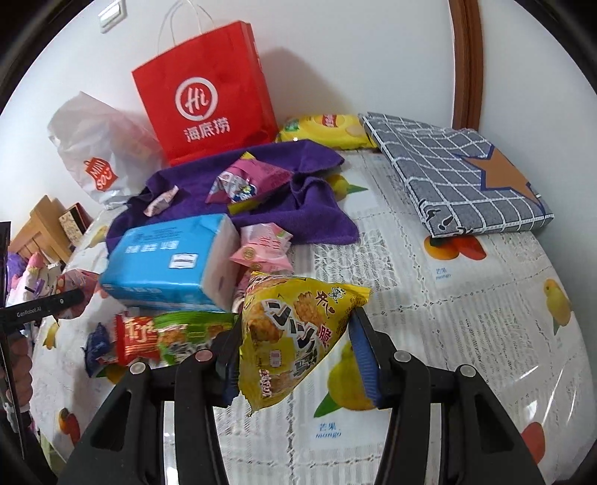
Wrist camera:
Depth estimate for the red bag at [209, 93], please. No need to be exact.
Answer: ~29 centimetres
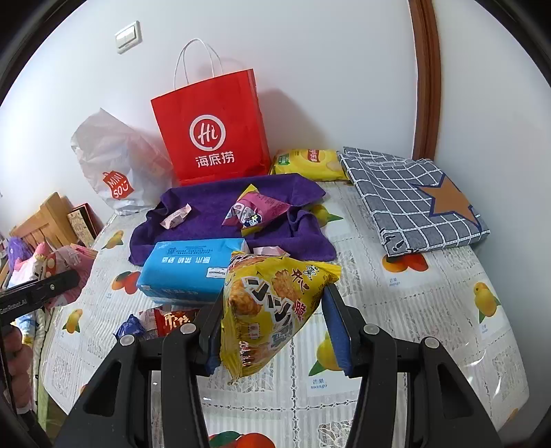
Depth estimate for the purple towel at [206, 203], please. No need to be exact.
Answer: ~46 centimetres
